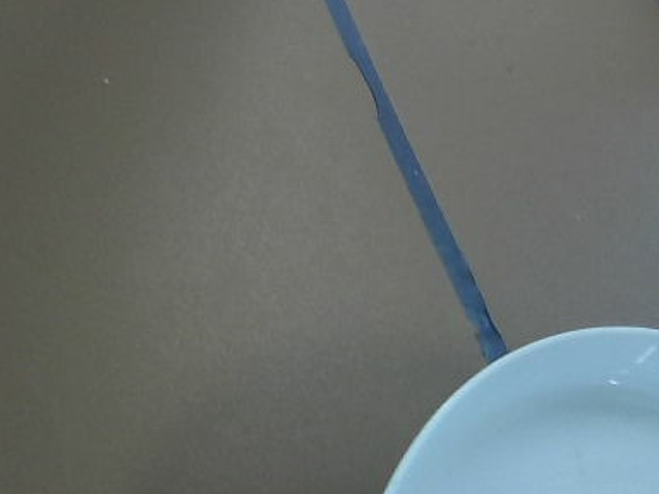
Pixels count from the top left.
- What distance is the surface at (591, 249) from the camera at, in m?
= 0.324
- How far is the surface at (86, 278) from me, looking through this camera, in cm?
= 25.0
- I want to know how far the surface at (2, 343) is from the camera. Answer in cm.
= 22.9
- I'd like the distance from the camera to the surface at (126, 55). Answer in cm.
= 30.9
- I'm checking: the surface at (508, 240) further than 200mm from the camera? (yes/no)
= yes
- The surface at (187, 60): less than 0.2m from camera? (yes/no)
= no
